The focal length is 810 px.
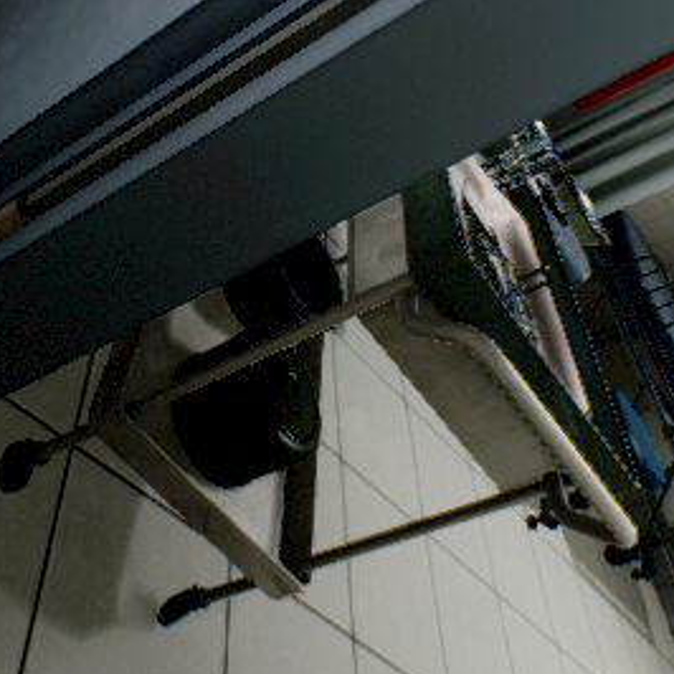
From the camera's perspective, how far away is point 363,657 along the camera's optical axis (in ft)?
7.47

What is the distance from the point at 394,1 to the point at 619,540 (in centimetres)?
79

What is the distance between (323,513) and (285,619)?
38cm

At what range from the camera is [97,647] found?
1.50 meters

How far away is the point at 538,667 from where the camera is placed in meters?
3.31

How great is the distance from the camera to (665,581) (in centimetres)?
552

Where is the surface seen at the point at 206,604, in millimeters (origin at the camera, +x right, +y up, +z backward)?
(-254, -474, -1625)

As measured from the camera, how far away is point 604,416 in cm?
144

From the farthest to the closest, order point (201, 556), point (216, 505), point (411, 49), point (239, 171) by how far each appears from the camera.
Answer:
point (201, 556), point (216, 505), point (239, 171), point (411, 49)

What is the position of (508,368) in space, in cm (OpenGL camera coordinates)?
(19, -3, -102)

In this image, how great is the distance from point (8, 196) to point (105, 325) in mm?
223

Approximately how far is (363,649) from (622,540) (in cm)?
123

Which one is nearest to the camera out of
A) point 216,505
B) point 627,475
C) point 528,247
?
point 627,475

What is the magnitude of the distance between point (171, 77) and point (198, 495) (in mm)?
712

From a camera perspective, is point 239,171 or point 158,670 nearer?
point 239,171

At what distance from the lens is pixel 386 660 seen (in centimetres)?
237

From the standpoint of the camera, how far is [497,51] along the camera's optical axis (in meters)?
0.83

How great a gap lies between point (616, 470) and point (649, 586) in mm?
4518

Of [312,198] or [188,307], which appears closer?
[312,198]

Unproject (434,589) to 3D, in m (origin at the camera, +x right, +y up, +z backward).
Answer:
(0.27, -0.74, -2.81)

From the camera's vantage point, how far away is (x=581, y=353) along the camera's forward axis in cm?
154

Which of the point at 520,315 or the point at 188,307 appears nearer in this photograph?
the point at 520,315

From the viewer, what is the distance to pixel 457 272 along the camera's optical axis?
1055 millimetres
